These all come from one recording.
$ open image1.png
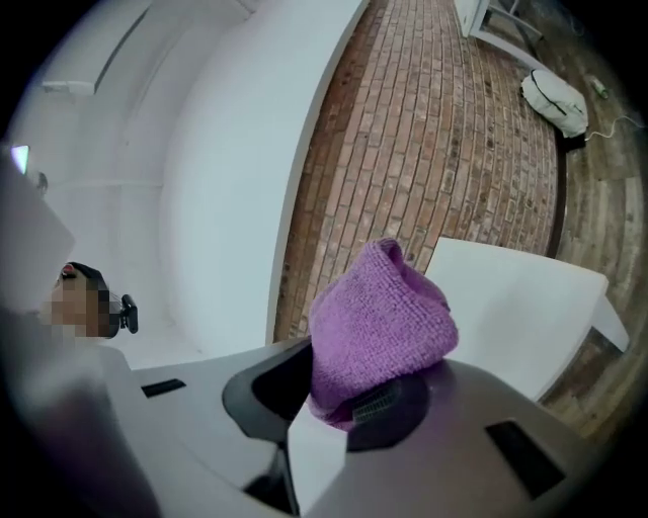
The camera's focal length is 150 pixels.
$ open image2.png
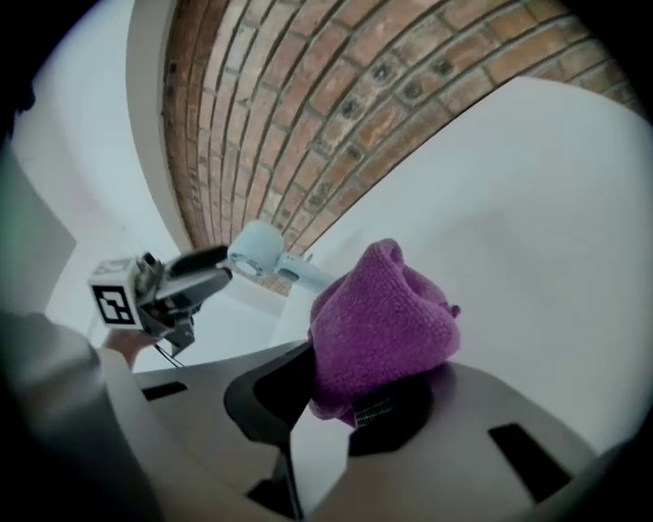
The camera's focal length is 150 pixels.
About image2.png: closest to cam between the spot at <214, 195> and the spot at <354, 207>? spot at <354, 207>
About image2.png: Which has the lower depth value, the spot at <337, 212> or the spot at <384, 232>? spot at <384, 232>
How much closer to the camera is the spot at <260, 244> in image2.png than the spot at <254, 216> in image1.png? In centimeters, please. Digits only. 51.1
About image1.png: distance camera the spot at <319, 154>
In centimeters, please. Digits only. 66.4
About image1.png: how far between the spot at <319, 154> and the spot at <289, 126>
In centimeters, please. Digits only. 19.5
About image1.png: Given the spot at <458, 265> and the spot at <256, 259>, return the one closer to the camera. spot at <458, 265>
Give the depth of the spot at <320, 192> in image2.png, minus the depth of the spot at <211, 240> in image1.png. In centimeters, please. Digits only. -42.4
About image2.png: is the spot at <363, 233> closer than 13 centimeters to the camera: no
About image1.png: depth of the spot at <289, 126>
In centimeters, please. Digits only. 53.6
